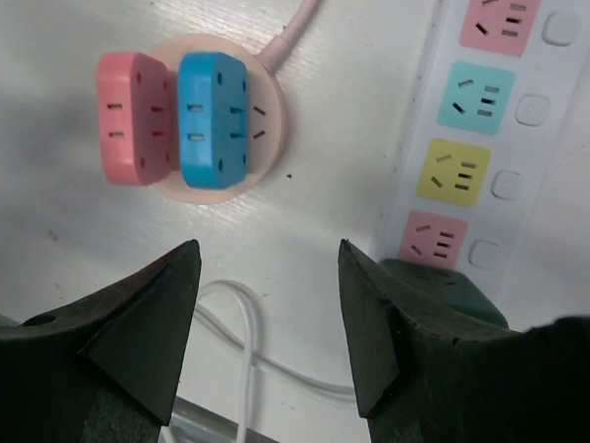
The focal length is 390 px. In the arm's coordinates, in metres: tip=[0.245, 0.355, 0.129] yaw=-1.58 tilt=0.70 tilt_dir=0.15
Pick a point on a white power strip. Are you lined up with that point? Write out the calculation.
White power strip: pixel (505, 55)
Spot straight below the gripper: (298, 199)
Offset right in the image ~ 0.112 m
Offset up in the image ~ 0.084 m
Image right, in the arm's axes = (cos(yaw), sin(yaw)) = (cos(-1.58), sin(-1.58)) = (-0.009, -1.000)
Image up, in the arm's axes = (-sin(yaw), cos(yaw)) = (1.000, -0.009)
Move = offset right * image right + offset up * image up = 0.112 * (-0.009, -1.000) + 0.084 * (1.000, -0.009) = (0.083, -0.113) m
Target = tip + move = (0.245, 0.355) + (0.083, -0.113) = (0.328, 0.242) m
Distance to move = sqrt(0.083**2 + (-0.113)**2) = 0.140 m
Lined up (within 0.02 m)? 0.140 >= 0.02, so no
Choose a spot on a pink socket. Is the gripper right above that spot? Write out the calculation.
Pink socket: pixel (136, 83)
Spot straight below the gripper: (298, 199)
Offset right in the image ~ -0.067 m
Offset up in the image ~ 0.066 m
Image right, in the arm's axes = (cos(yaw), sin(yaw)) = (cos(-1.58), sin(-1.58)) = (-0.009, -1.000)
Image up, in the arm's axes = (-sin(yaw), cos(yaw)) = (1.000, -0.009)
Move = offset right * image right + offset up * image up = -0.067 * (-0.009, -1.000) + 0.066 * (1.000, -0.009) = (0.067, 0.066) m
Target = tip + move = (0.245, 0.355) + (0.067, 0.066) = (0.312, 0.421) m
Distance to move = sqrt(0.067**2 + 0.066**2) = 0.094 m
Lined up (within 0.02 m)? 0.094 >= 0.02, so no
